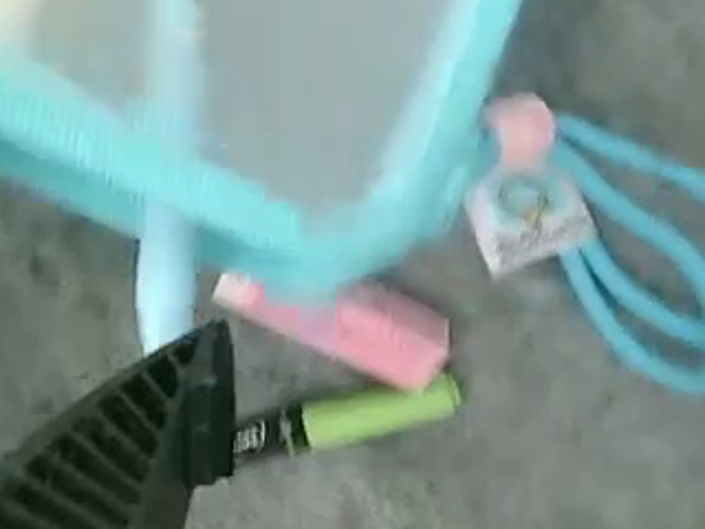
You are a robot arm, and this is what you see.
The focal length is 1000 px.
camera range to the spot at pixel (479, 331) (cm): 27.0
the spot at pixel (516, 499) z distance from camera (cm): 28.1
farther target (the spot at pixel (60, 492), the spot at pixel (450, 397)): spot at pixel (450, 397)
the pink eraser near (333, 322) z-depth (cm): 25.4
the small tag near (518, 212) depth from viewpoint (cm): 25.8
